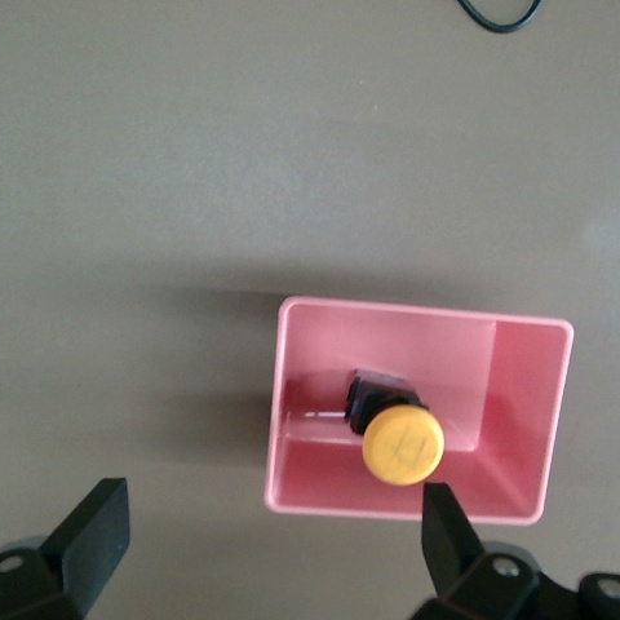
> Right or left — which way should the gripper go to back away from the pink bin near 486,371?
left
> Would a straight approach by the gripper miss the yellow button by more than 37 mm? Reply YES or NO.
YES
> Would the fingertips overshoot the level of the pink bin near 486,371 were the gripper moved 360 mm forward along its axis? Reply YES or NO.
YES
